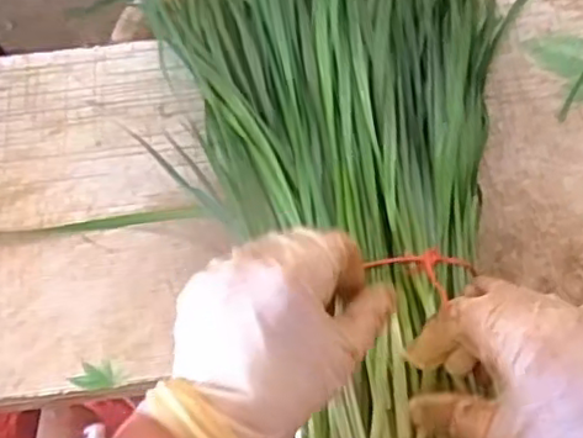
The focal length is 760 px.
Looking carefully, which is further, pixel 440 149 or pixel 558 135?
pixel 558 135

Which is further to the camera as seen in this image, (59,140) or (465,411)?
(59,140)

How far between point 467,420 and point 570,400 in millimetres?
54

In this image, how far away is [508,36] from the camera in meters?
0.62

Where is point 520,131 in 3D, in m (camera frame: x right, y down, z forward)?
(0.174, -0.066, 0.570)

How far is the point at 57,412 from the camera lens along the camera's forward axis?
519 mm

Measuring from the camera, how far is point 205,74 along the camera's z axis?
582 mm

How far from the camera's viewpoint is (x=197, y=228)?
0.55 m

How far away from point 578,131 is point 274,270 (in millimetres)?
326

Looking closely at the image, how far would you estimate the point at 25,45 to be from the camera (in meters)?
1.26

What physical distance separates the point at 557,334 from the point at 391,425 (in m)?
0.11

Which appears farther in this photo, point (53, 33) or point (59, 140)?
point (53, 33)

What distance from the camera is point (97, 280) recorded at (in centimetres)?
53.7

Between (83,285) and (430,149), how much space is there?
0.840 feet

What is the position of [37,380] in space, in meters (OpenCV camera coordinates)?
(-0.166, 0.106, 0.503)

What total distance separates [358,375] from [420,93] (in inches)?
8.20

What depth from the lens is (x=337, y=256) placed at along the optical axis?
0.36m

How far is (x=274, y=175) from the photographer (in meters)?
0.51

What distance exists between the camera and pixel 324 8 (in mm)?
581

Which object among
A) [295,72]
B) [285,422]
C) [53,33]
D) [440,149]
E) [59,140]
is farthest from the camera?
[53,33]

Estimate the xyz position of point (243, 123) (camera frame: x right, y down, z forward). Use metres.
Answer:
(-0.033, -0.065, 0.537)

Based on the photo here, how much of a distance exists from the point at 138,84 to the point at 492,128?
0.28 metres

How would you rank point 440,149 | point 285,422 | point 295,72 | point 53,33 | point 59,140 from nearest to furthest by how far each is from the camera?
point 285,422, point 440,149, point 295,72, point 59,140, point 53,33
